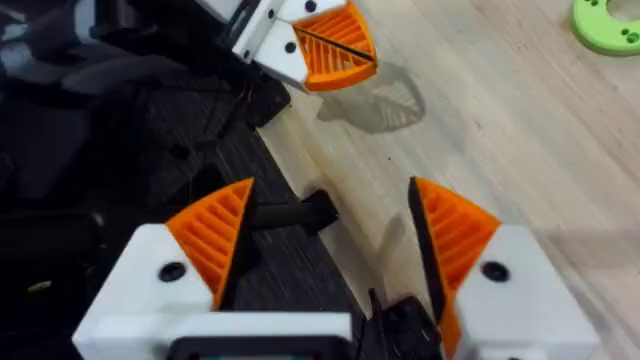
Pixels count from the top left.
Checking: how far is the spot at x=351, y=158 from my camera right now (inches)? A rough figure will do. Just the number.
19
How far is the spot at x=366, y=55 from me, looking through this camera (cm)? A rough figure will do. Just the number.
29
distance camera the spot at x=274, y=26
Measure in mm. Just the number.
310
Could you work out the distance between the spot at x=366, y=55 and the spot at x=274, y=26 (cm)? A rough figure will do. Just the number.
8
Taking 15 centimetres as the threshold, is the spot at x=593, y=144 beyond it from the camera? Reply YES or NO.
YES
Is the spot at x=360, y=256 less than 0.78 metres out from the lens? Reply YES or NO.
YES
